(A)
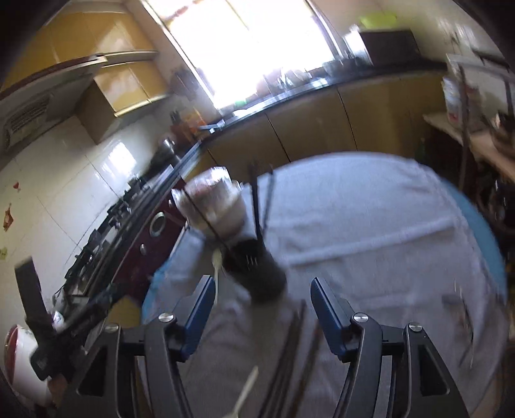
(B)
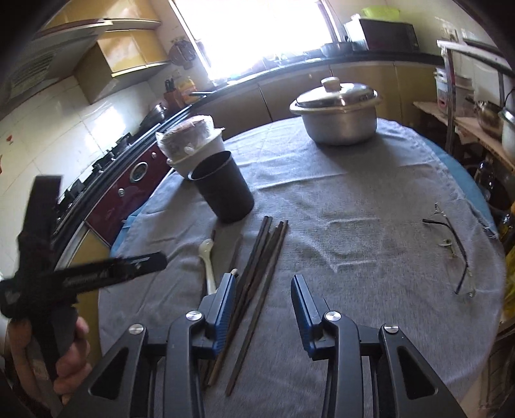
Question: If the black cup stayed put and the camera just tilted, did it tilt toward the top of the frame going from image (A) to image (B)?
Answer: No

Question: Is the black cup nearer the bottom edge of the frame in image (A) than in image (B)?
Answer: Yes

